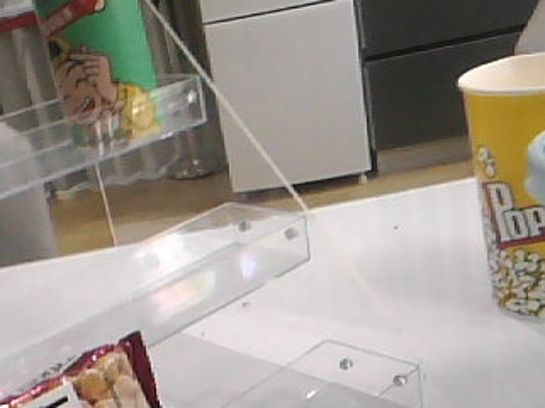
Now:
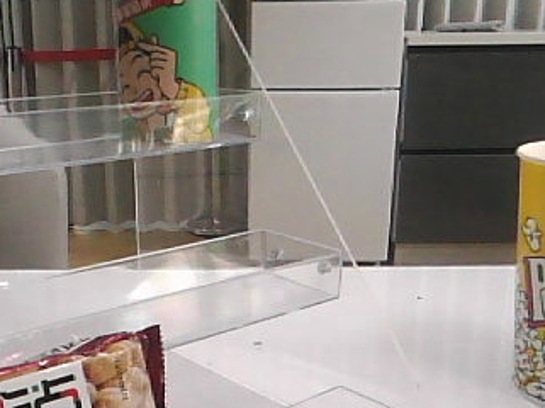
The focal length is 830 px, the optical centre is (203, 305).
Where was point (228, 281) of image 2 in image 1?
[201, 261]
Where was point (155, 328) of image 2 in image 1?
[136, 334]
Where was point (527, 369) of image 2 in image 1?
[503, 287]
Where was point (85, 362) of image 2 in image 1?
[75, 382]
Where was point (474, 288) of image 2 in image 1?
[447, 207]
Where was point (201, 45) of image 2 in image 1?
[132, 40]
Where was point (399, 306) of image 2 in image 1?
[377, 240]
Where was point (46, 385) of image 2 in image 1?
out of view
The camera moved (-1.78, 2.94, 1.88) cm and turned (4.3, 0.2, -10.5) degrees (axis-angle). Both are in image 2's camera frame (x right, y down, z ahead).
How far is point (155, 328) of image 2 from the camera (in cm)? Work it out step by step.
Match in image 1: (136, 334)
Lens distortion: small
Without the rotation = (136, 334) rotated by (-4.3, -0.2, 10.5) degrees = (123, 383)
Parallax in y = 383 - 328 = 55 px
Pixels from centre = 383 - 305 = 78 px
Depth = (focal length * move down - pixels from centre * move ahead) / parallax = (830 * 2.94 - 78 * 1.88) / 55 = (2440.2 - 146.64) / 55 = 2293.56 / 55 = 41.7 cm
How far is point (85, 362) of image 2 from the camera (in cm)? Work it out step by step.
Match in image 1: (75, 382)
Lens distortion: small
Without the rotation = (75, 382) rotated by (-4.3, -0.2, 10.5) degrees = (53, 420)
Parallax in y = 420 - 362 = 58 px
Pixels from centre = 420 - 305 = 115 px
Depth = (focal length * move down - pixels from centre * move ahead) / parallax = (830 * 2.94 - 115 * 1.88) / 58 = (2440.2 - 216.2) / 58 = 2224 / 58 = 38.3 cm
